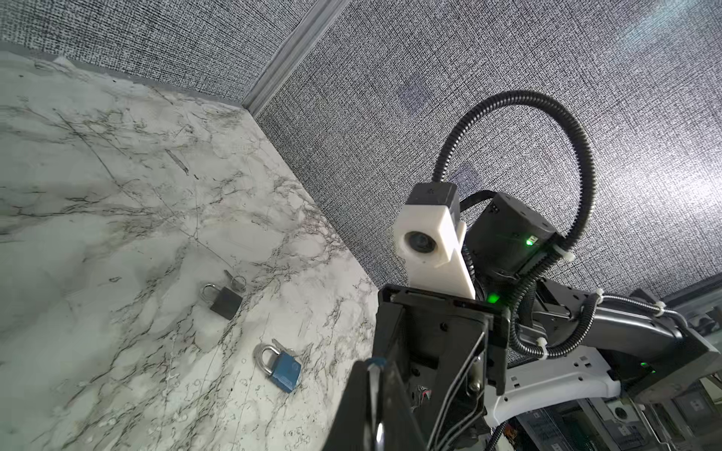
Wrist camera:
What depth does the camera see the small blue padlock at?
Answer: 326 millimeters.
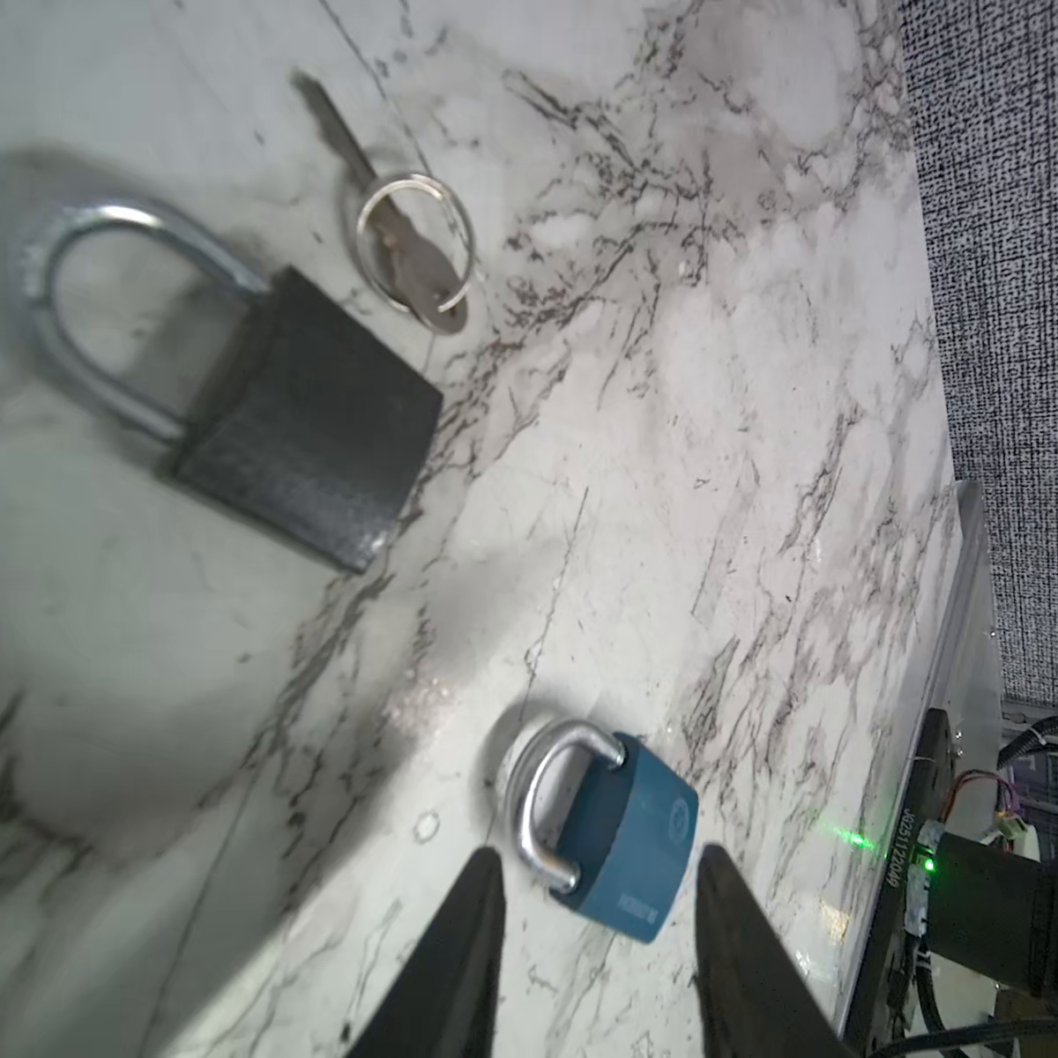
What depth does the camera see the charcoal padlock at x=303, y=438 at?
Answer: 82 millimeters.
